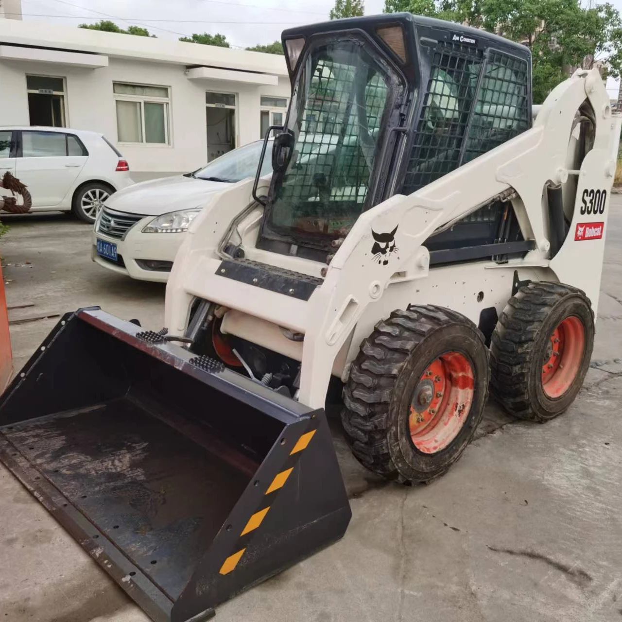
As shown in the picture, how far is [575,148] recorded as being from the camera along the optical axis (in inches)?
167

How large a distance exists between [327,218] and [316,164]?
34 centimetres

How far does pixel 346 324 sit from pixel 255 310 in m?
0.55

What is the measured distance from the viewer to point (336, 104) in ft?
11.8

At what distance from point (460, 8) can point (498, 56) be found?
71.2 feet

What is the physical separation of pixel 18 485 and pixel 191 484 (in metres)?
0.90

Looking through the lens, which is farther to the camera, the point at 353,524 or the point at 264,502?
the point at 353,524

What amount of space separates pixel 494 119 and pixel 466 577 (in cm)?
246

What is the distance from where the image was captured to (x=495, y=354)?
152 inches

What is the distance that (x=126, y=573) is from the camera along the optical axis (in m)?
2.59

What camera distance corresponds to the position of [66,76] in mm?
16172

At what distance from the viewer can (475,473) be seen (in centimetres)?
360

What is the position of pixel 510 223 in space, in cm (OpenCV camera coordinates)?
(121, -53, 398)

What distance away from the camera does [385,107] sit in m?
3.34

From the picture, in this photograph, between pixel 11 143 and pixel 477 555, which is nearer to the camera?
pixel 477 555

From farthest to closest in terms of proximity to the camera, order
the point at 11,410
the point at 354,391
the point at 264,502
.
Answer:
the point at 11,410
the point at 354,391
the point at 264,502

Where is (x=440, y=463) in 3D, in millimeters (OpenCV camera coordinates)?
(660, 776, 3348)

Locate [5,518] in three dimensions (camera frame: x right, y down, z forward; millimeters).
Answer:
(-1412, 959, 3031)

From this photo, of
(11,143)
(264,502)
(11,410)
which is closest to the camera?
(264,502)

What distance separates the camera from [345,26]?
3.35 meters

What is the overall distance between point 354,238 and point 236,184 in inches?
51.4

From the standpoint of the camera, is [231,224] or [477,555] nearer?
[477,555]

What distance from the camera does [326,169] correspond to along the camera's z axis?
365 centimetres
